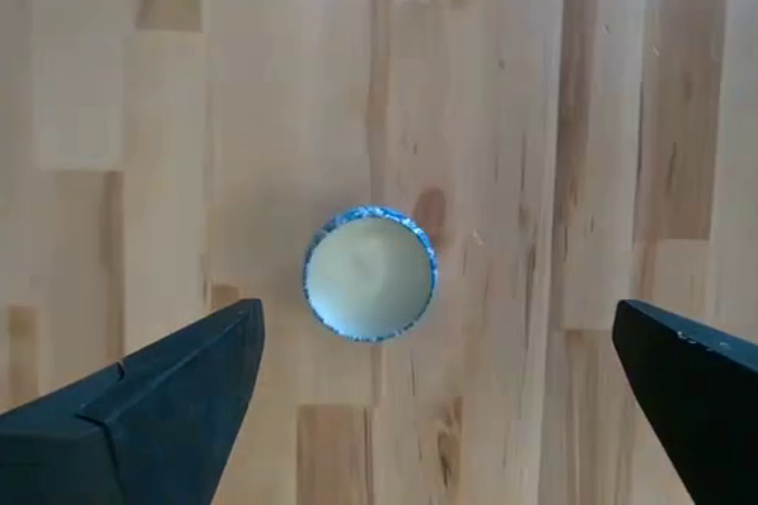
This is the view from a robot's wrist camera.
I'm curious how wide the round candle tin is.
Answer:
6.1 centimeters
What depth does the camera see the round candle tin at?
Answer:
22.8 centimeters
